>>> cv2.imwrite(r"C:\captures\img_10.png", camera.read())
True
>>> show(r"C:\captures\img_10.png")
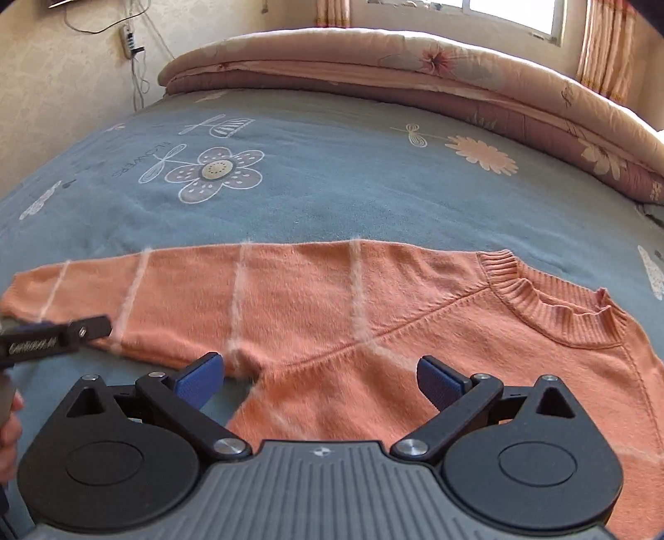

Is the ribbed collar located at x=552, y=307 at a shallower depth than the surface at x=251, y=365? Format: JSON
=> {"answer": false}
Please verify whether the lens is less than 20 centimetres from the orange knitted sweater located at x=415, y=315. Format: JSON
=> {"answer": false}
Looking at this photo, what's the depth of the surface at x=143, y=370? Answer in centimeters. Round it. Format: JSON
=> {"answer_cm": 22}
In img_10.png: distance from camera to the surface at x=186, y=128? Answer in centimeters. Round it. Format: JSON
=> {"answer_cm": 59}
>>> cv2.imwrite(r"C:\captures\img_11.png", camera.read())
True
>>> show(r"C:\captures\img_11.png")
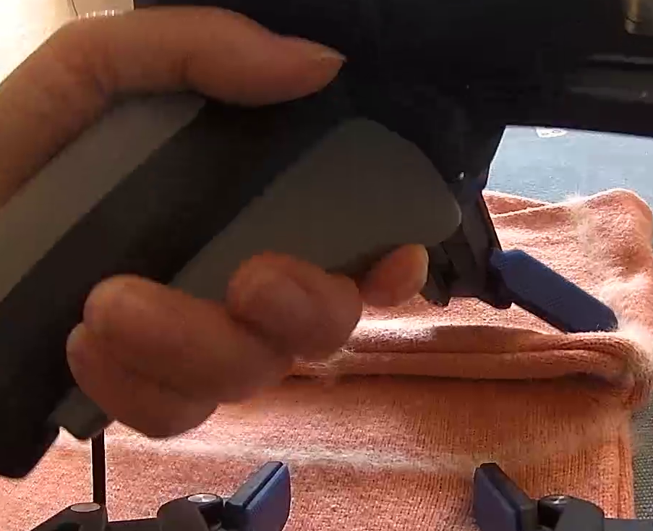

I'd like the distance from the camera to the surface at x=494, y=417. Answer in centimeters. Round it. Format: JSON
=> {"answer_cm": 17}
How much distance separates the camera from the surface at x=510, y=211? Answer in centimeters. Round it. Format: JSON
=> {"answer_cm": 31}
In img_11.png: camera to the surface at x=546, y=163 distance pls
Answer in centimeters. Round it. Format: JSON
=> {"answer_cm": 38}
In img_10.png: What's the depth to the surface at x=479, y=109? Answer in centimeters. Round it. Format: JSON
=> {"answer_cm": 58}
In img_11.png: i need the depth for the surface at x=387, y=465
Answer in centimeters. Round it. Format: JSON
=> {"answer_cm": 17}
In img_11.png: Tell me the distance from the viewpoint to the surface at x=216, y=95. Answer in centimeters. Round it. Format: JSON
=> {"answer_cm": 10}
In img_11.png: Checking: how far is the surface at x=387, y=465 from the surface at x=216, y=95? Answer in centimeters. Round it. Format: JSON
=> {"answer_cm": 13}
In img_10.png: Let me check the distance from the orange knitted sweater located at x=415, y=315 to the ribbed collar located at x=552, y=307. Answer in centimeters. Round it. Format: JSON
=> {"answer_cm": 16}
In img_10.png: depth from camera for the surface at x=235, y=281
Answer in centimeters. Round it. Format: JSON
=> {"answer_cm": 27}
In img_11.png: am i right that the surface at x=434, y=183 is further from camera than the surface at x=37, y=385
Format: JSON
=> {"answer": true}
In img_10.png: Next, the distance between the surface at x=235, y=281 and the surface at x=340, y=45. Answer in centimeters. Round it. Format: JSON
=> {"answer_cm": 72}
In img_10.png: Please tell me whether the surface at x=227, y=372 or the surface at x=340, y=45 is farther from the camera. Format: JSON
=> {"answer": "surface at x=340, y=45"}
